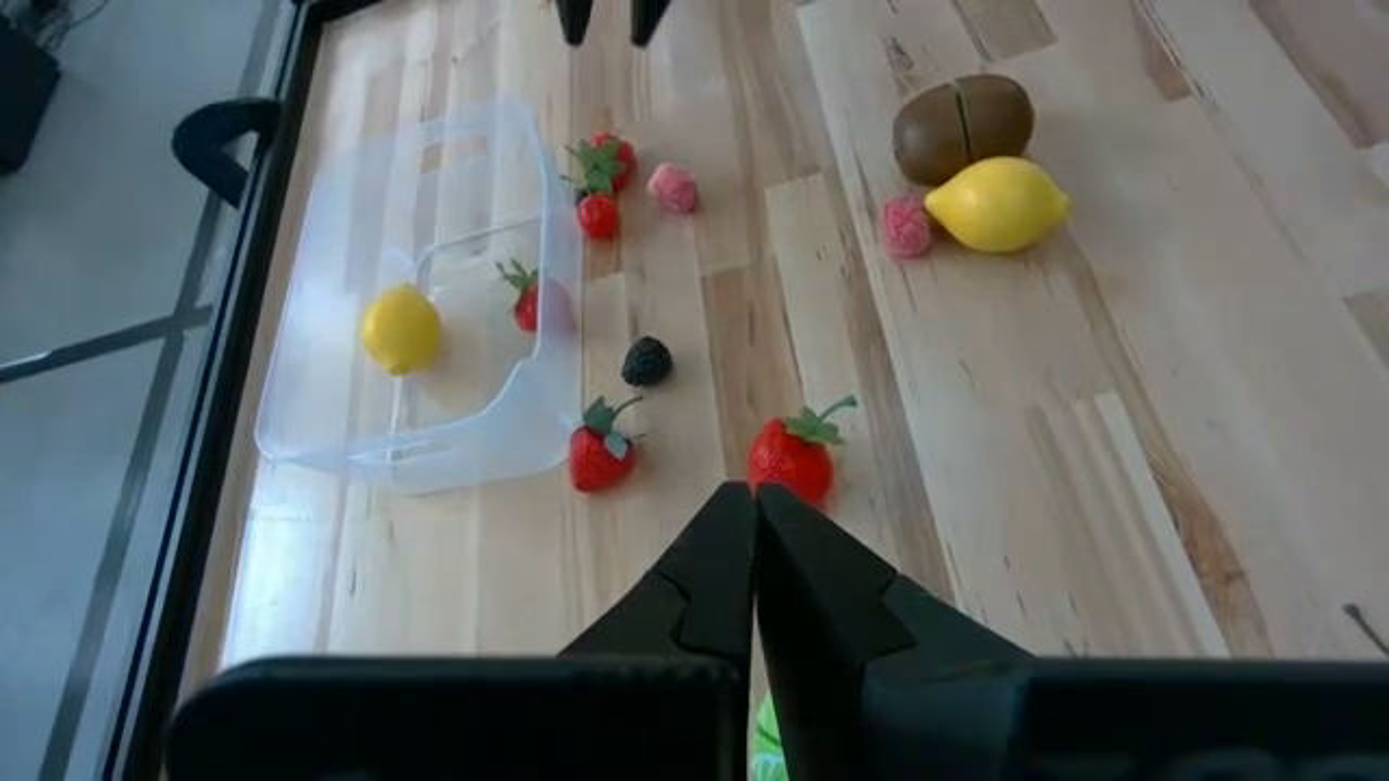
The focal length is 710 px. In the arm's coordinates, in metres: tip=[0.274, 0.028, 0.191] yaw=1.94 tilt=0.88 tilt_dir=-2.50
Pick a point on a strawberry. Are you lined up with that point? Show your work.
Strawberry: pixel (600, 447)
Where the gripper would land if it went straight down: (883, 666)
Offset right in the picture ≈ -0.119 m
Offset up in the picture ≈ 0.101 m
Picture right, in the arm's axes = (cos(yaw), sin(yaw)) = (cos(1.94), sin(1.94)) = (-0.361, 0.933)
Picture up, in the arm's axes = (-sin(yaw), cos(yaw)) = (-0.933, -0.361)
Move = offset right × picture right + offset up × picture up = -0.119 × (-0.361, 0.933) + 0.101 × (-0.933, -0.361) = (-0.051, -0.147) m
Goal = tip + move = (0.274, 0.028) + (-0.051, -0.147) = (0.223, -0.119) m
Distance to move = √((-0.051)² + (-0.147)²) = 0.156 m
Lined up (within 0.02 m)? 0.156 ≥ 0.02, so no
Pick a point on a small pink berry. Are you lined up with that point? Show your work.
Small pink berry: pixel (903, 213)
Where the gripper would land if it went straight down: (883, 666)
Offset right in the picture ≈ 0.036 m
Offset up in the picture ≈ 0.204 m
Picture right, in the arm's axes = (cos(yaw), sin(yaw)) = (cos(1.94), sin(1.94)) = (-0.361, 0.933)
Picture up, in the arm's axes = (-sin(yaw), cos(yaw)) = (-0.933, -0.361)
Move = offset right × picture right + offset up × picture up = 0.036 × (-0.361, 0.933) + 0.204 × (-0.933, -0.361) = (-0.203, -0.040) m
Goal = tip + move = (0.274, 0.028) + (-0.203, -0.040) = (0.071, -0.012) m
Distance to move = √((-0.203)² + (-0.040)²) = 0.207 m
Lined up (within 0.02 m)? 0.207 ≥ 0.02, so no
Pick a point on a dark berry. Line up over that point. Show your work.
Dark berry: pixel (647, 365)
Where the gripper would land if it went straight down: (883, 666)
Offset right in the picture ≈ -0.096 m
Offset up in the picture ≈ 0.142 m
Picture right, in the arm's axes = (cos(yaw), sin(yaw)) = (cos(1.94), sin(1.94)) = (-0.361, 0.933)
Picture up, in the arm's axes = (-sin(yaw), cos(yaw)) = (-0.933, -0.361)
Move = offset right × picture right + offset up × picture up = -0.096 × (-0.361, 0.933) + 0.142 × (-0.933, -0.361) = (-0.098, -0.141) m
Goal = tip + move = (0.274, 0.028) + (-0.098, -0.141) = (0.176, -0.113) m
Distance to move = √((-0.098)² + (-0.141)²) = 0.172 m
Lined up before the move (within 0.02 m)? 0.172 ≥ 0.02, so no
